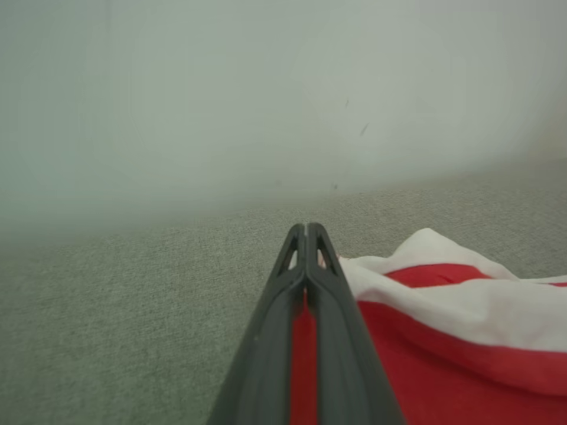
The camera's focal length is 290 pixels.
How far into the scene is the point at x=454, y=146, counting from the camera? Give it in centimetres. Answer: 43.5 centimeters.
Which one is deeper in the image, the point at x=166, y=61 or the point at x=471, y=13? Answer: Probably the point at x=471, y=13.
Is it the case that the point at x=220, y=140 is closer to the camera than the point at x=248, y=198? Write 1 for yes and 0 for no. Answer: 1
